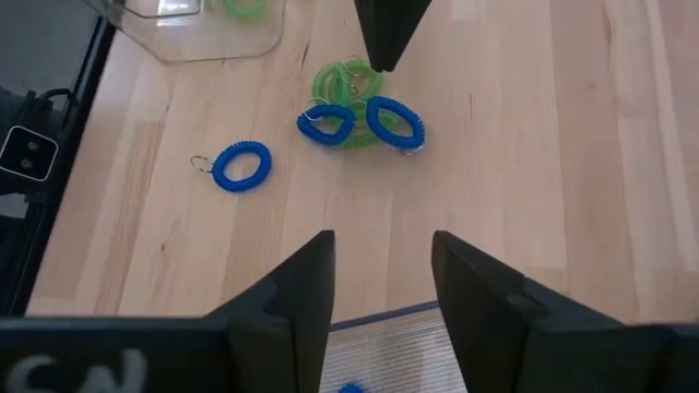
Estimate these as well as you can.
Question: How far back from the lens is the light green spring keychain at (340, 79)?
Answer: 34.1 cm.

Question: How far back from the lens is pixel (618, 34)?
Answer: 32.8 cm.

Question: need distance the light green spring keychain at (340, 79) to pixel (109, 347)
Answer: 33.2 cm.

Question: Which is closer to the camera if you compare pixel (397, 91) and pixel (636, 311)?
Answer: Pixel (636, 311).

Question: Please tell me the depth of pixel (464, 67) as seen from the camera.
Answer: 33.7 cm.

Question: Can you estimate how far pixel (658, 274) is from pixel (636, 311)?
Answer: 3.4 cm.

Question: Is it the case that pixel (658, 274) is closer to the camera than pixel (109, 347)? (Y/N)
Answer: N.

